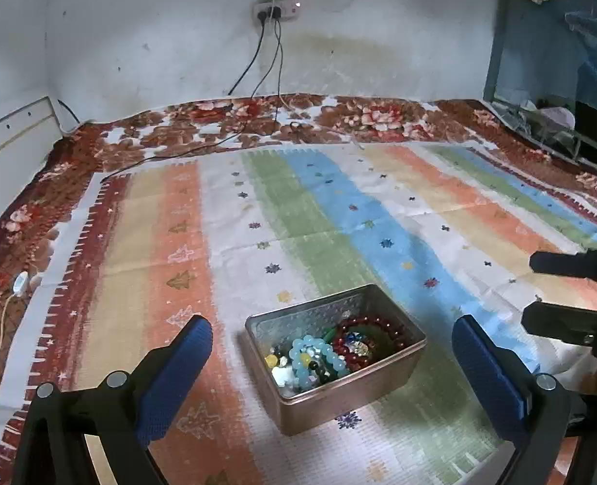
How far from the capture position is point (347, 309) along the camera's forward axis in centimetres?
30.7

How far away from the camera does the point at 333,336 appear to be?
311mm

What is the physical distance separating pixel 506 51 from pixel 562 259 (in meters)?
1.710

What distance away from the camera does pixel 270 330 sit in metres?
0.274

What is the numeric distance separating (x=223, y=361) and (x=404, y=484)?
213 millimetres

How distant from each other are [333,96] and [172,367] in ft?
4.004

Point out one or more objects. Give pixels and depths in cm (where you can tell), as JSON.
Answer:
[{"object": "striped cloth", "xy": [278, 217], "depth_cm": 53.2}, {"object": "clothes rack", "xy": [584, 38]}, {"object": "floral bedspread", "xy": [230, 115], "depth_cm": 102.3}, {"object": "small metal tin", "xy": [351, 394], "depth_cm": 22.1}]

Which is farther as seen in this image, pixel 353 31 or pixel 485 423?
pixel 353 31

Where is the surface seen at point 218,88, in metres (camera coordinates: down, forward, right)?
(-0.607, 1.050, -0.333)

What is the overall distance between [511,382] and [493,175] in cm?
94.3

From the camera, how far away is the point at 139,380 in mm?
72

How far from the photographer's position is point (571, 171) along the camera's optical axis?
768 mm

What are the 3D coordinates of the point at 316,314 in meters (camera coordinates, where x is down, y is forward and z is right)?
(0.071, 0.291, 0.017)

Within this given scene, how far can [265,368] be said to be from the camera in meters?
0.213

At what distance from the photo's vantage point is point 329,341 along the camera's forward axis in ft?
1.012

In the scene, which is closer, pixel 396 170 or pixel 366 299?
pixel 366 299

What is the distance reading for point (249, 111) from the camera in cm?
104.5

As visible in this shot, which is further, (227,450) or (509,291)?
(509,291)
